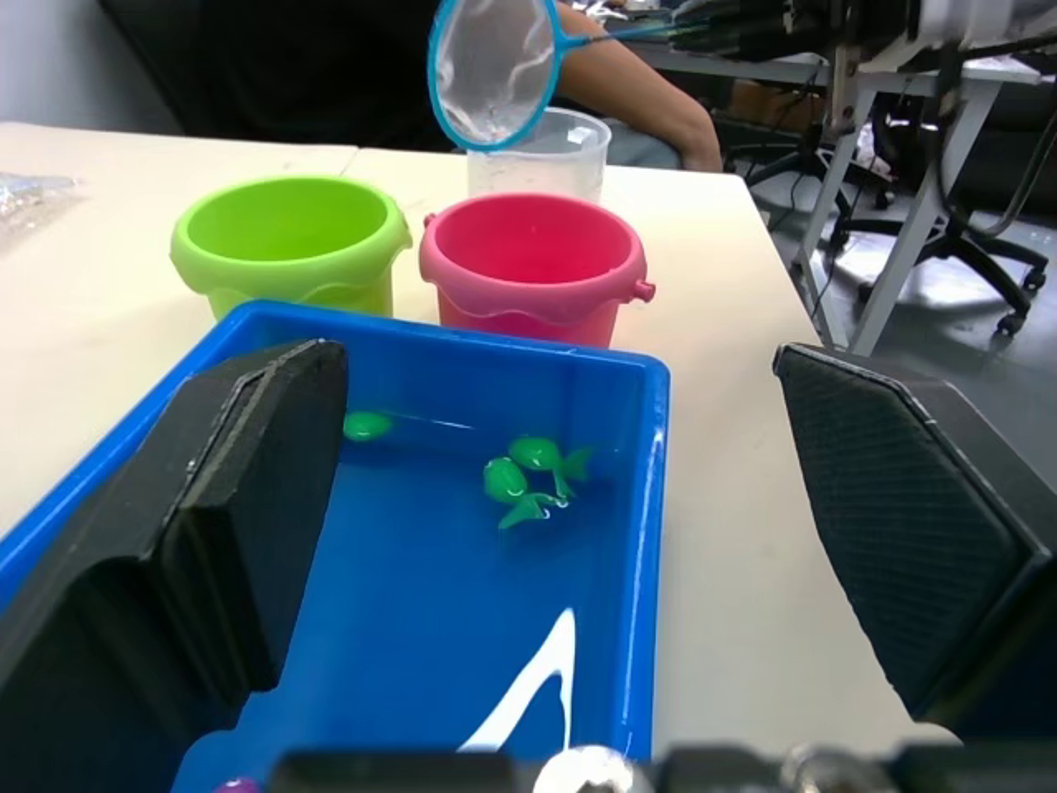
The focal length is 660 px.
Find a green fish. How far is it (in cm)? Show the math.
Pixel: (534, 453)
Edges: (532, 438), (583, 482)
Apparent size = sqrt((583 - 532)^2 + (482 - 438)^2) = 67 px
Real size ≈ 2.9 cm
Distance = focal length * real size / apparent size = 660 * 2.9 / 67 = 28.6 cm
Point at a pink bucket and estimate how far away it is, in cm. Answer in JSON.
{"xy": [530, 265], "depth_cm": 35.3}
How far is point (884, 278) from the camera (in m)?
1.218
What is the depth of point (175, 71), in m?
0.803
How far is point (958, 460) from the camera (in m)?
0.062
